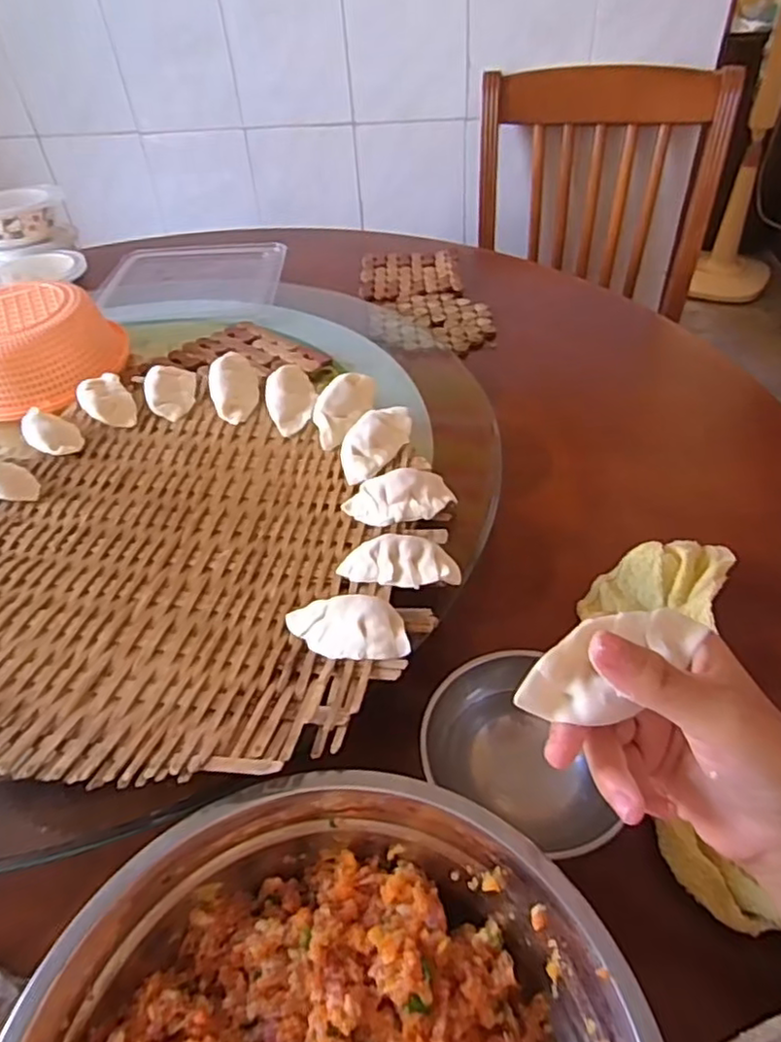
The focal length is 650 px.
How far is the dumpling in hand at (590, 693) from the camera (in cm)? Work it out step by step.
Edge pixels: (549, 722), (672, 610)
True span ≈ 6.5 cm
Span in pixels = sqrt((672 - 549)^2 + (722 - 610)^2) = 166 px
Distance = focal length * true span / span in pixels = 650 * 6.5 / 166 = 25.5 cm
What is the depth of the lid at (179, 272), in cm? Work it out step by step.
Edge pixels: (108, 277), (282, 271)
True span ≈ 21.3 cm
Span in pixels = sqrt((282 - 108)^2 + (277 - 271)^2) = 174 px
Distance = focal length * true span / span in pixels = 650 * 21.3 / 174 = 79.6 cm
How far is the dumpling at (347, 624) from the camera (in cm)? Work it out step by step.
Edge pixels: (286, 629), (405, 629)
True span ≈ 6.7 cm
Span in pixels = 405 - 286 = 119 px
Distance = focal length * true span / span in pixels = 650 * 6.7 / 119 = 36.6 cm
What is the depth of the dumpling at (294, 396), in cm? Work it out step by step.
Edge pixels: (290, 364), (290, 437)
True span ≈ 6.1 cm
Span in pixels = 437 - 364 = 73 px
Distance = focal length * true span / span in pixels = 650 * 6.1 / 73 = 54.3 cm
